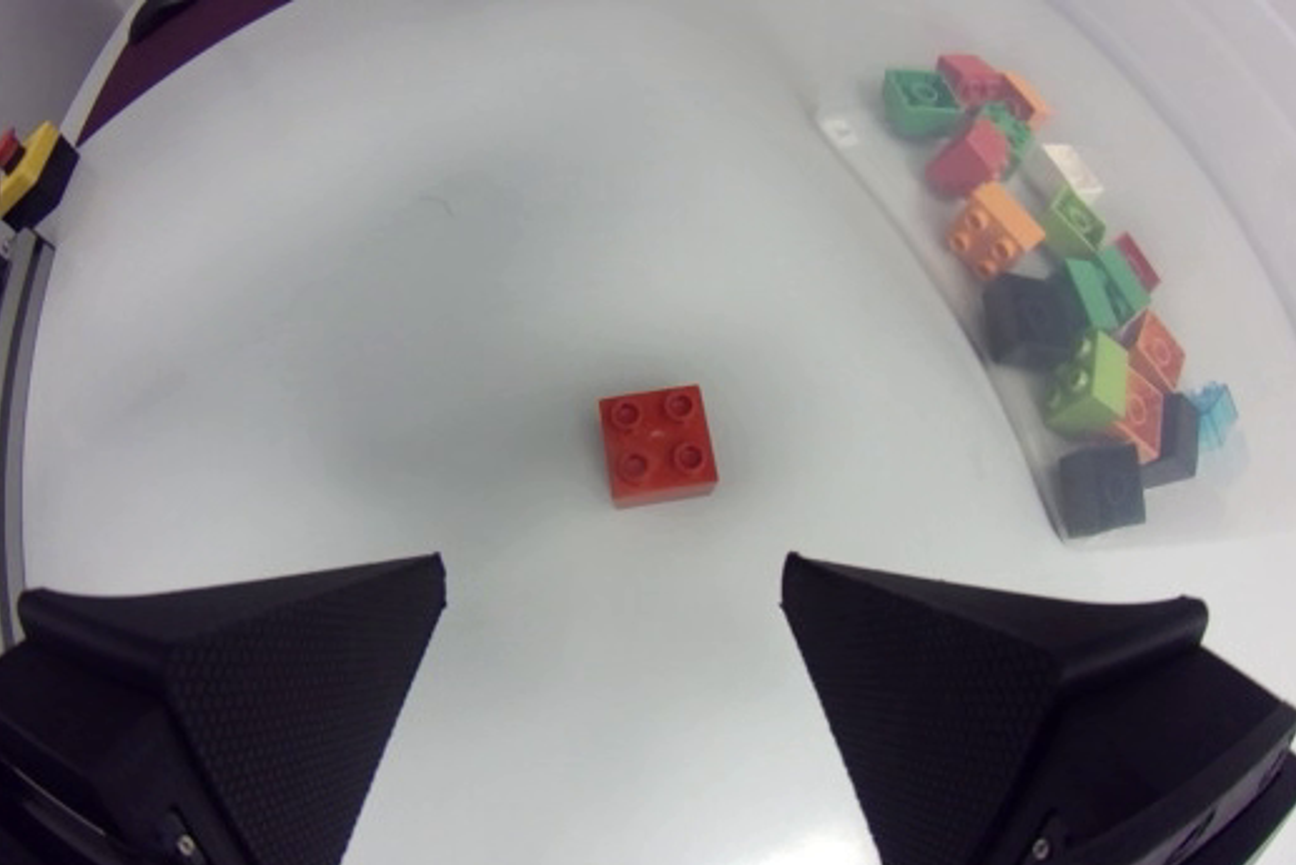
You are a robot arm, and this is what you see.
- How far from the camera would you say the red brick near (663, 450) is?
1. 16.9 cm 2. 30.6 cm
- 1
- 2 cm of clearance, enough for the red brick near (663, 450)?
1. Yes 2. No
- 2
